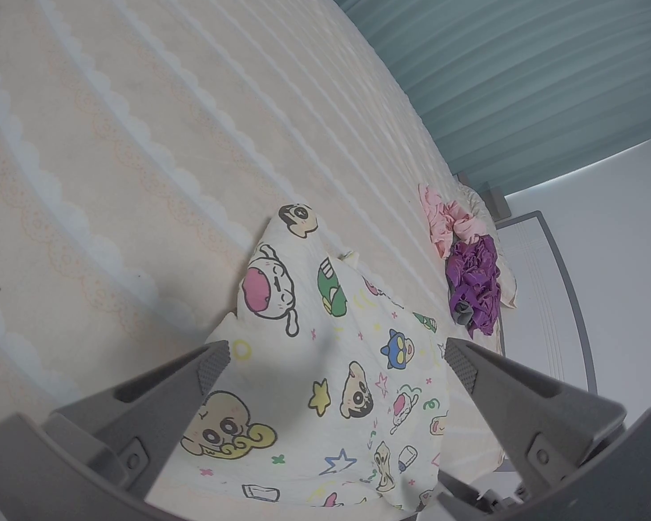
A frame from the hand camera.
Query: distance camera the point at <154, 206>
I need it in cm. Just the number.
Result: 13.3
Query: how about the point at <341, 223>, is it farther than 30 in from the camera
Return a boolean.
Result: false
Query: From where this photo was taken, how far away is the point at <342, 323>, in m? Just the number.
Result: 0.181
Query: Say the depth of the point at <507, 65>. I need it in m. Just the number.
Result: 0.810
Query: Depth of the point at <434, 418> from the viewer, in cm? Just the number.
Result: 24.1
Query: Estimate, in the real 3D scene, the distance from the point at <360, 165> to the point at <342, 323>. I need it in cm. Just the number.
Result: 27.1
